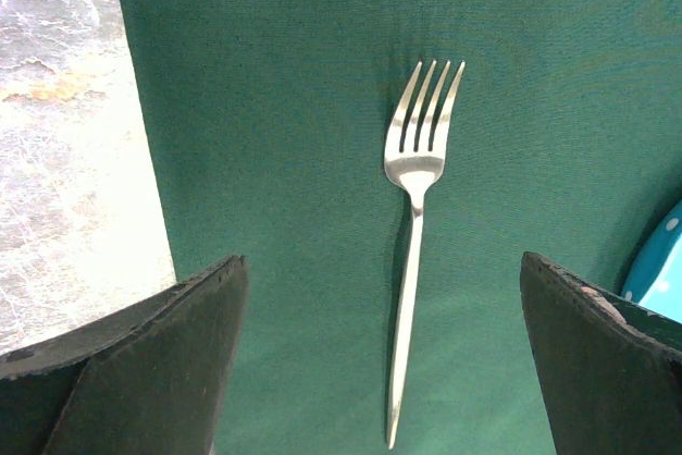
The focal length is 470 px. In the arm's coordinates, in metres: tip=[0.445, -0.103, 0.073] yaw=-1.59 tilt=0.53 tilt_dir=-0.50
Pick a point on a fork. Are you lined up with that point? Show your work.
Fork: pixel (413, 154)
Spot straight below the gripper: (346, 195)
Gap right in the image ≈ 0.029 m
Gap up in the image ≈ 0.017 m
Image right, in the arm's axes = (cos(yaw), sin(yaw)) = (cos(-1.59), sin(-1.59)) = (-0.019, -1.000)
Image up, in the arm's axes = (-sin(yaw), cos(yaw)) = (1.000, -0.019)
Move = gap right × image right + gap up × image up = 0.029 × (-0.019, -1.000) + 0.017 × (1.000, -0.019) = (0.016, -0.029) m
Goal = tip + move = (0.445, -0.103) + (0.016, -0.029) = (0.461, -0.132) m
Distance to move = √(0.016² + (-0.029)²) = 0.033 m
Lined up (within 0.02 m)? 0.033 ≥ 0.02, so no
